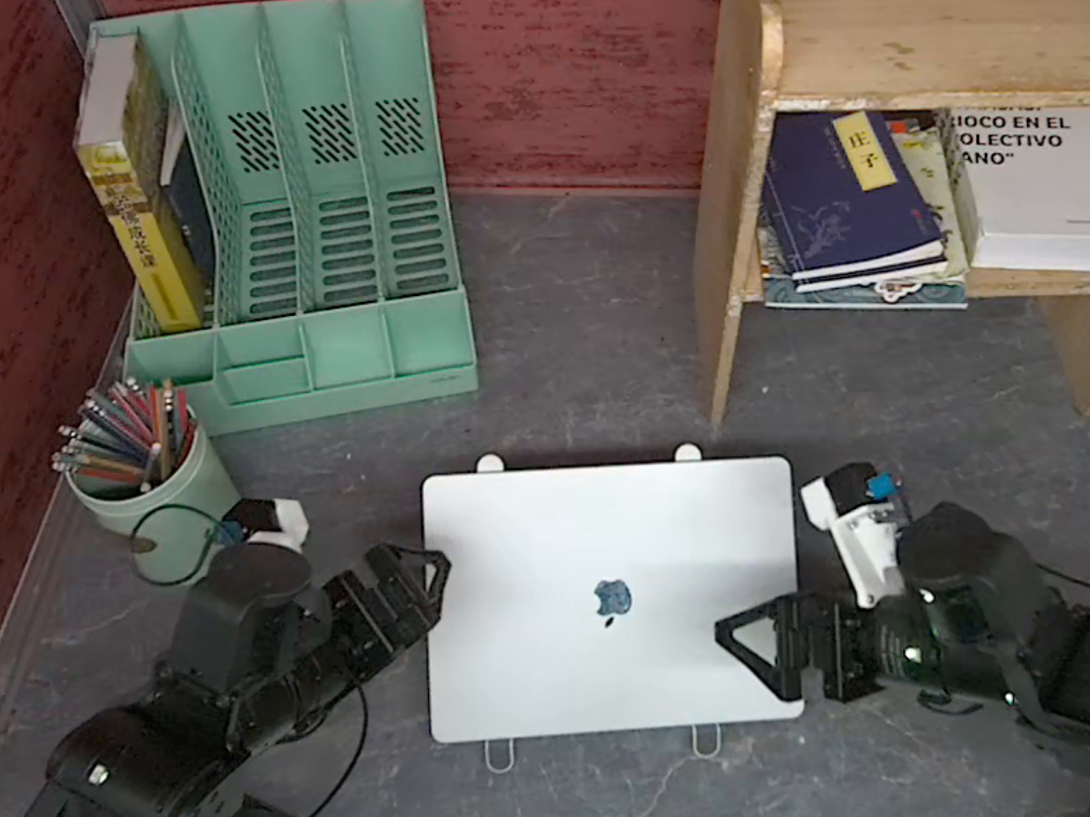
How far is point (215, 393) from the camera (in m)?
0.969
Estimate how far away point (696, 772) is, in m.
0.826
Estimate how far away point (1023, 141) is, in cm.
92.7
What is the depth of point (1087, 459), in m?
1.015
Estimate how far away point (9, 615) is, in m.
0.953
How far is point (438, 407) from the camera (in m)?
1.049
